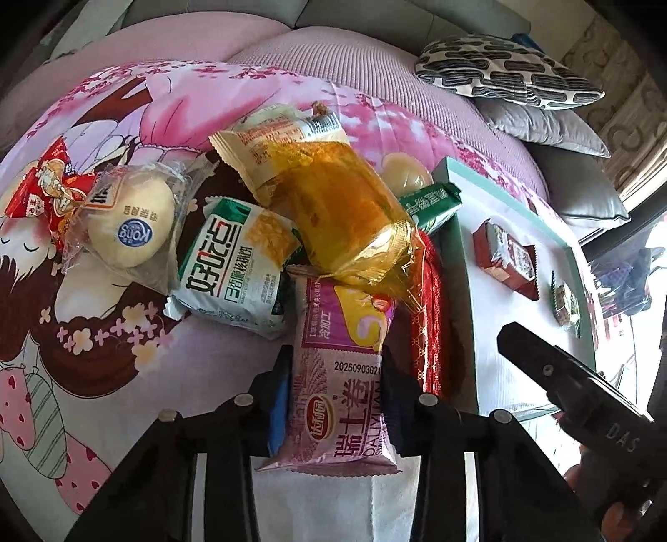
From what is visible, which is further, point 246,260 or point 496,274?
point 496,274

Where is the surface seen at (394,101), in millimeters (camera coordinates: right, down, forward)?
(92, -271, 294)

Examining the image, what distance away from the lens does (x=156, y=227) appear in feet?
0.299

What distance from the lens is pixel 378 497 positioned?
110 millimetres

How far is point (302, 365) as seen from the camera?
3.88 inches

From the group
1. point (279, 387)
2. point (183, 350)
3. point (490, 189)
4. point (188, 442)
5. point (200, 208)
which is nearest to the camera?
point (188, 442)

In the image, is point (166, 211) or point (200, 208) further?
point (200, 208)

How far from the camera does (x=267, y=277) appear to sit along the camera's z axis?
0.385 ft

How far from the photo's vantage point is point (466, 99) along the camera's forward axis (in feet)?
1.236

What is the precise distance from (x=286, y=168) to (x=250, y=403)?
123mm

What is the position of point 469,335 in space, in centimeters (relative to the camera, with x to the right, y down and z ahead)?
(8.2, 2.9, 13.6)

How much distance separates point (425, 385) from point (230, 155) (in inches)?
6.60

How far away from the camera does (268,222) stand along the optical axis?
0.130 meters

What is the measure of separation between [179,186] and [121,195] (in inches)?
1.28

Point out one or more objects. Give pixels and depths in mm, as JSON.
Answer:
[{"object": "pink snack packet", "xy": [340, 375], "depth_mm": 96}]

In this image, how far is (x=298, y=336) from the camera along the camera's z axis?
0.347 feet

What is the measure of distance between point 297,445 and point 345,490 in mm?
59

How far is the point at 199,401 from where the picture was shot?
0.349 ft
